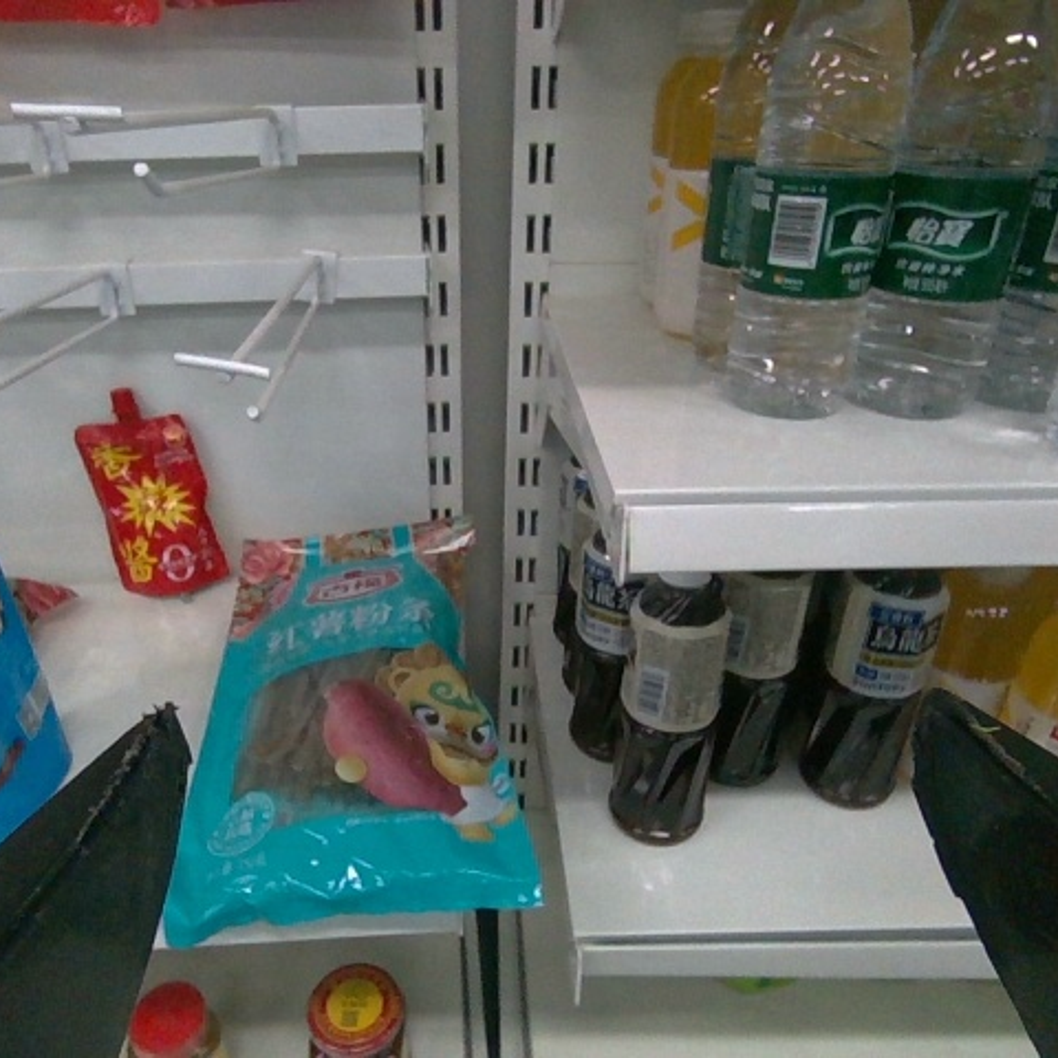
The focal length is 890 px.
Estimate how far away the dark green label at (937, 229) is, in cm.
39.9
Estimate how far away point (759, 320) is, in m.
0.440
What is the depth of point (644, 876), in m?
0.575
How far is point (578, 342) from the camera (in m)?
0.570
